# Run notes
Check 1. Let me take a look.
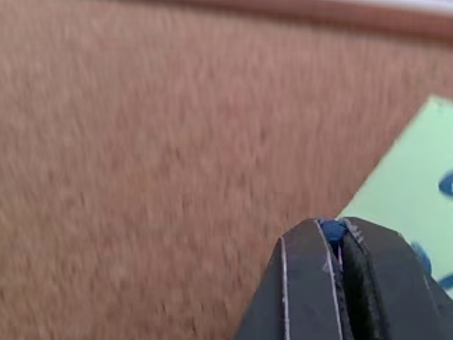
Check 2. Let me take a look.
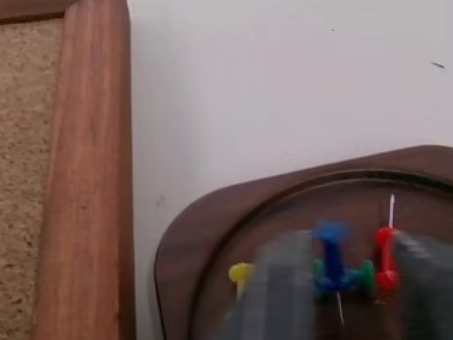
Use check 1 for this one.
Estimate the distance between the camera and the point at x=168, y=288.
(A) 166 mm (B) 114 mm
(B)
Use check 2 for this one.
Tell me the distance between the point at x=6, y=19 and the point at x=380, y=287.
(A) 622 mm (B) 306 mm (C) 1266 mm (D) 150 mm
(D)
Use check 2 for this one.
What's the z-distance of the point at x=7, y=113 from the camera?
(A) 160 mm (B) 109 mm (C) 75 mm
(A)
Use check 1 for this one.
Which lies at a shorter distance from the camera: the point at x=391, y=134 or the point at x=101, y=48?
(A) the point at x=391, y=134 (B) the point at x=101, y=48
(A)
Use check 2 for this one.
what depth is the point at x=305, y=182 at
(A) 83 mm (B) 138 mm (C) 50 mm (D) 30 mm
(B)
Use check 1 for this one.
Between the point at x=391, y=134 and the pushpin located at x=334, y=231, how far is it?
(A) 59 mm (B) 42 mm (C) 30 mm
(A)
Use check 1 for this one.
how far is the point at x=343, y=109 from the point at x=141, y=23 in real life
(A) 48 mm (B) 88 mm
(B)
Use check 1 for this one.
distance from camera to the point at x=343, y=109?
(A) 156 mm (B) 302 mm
(A)
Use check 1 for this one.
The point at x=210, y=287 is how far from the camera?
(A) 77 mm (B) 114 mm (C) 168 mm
(B)
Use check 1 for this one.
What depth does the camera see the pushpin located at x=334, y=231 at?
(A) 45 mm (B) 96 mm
(B)
